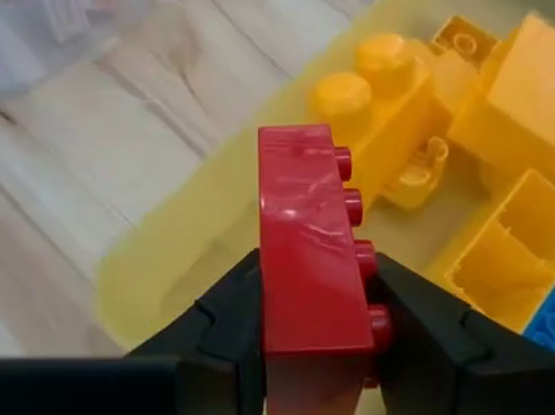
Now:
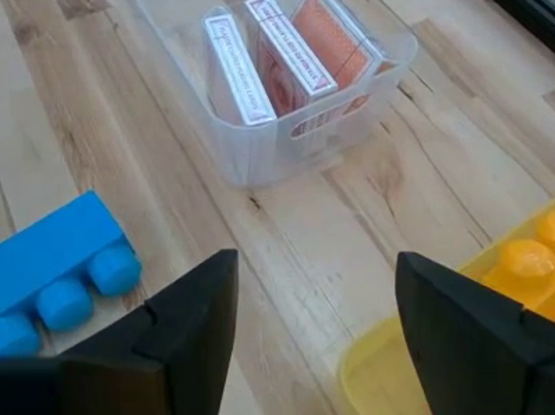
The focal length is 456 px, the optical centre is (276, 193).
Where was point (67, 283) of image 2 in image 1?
out of view
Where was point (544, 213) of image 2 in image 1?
[355, 42]
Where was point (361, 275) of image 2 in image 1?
[164, 175]
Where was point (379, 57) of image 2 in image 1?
out of view
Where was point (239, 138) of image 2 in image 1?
out of view
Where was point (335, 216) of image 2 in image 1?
[120, 111]
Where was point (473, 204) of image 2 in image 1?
[290, 63]
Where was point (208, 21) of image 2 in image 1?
out of view
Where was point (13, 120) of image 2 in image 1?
out of view
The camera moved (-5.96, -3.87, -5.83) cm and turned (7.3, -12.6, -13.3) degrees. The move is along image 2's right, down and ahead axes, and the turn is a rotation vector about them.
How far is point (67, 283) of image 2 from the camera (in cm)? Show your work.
Same point in image 1: out of view, so can't triangulate
Estimated depth ≈ 25.1 cm
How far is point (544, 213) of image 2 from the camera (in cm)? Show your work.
Same point in image 1: (355, 42)
Lens distortion: small
With the camera's turn undone = (355, 42) rotated by (-7.3, 12.6, 13.3) degrees = (487, 130)
Shift in y = 130 - 213 = -83 px
Pixels from centre = 130 - 193 = -63 px
Depth = (focal length × move down - pixels from centre × move ahead) / shift = (456 × (-3.87) - (-63) × (-5.83)) / (-83) = (-1764.72 - 367.29) / (-83) = -2132.01 / (-83) = 25.7 cm
